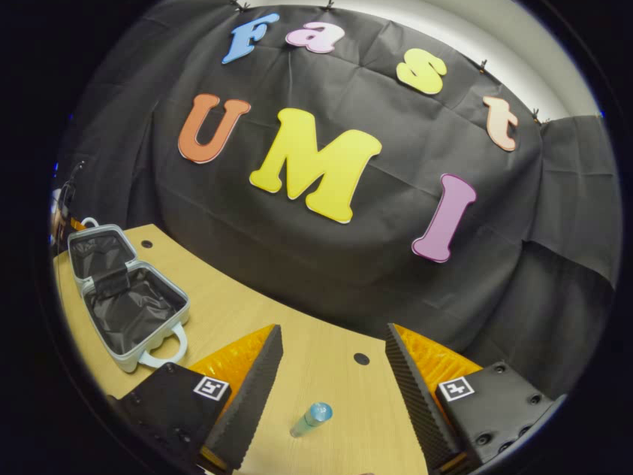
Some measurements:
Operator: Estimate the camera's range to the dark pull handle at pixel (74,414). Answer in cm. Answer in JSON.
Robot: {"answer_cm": null}
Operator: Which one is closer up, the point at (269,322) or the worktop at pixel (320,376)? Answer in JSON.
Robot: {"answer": "worktop at pixel (320,376)"}
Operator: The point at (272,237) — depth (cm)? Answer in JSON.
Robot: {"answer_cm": 74.1}
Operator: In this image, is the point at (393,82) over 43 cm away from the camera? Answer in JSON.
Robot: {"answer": true}
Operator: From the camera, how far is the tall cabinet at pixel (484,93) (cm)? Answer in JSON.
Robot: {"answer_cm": null}
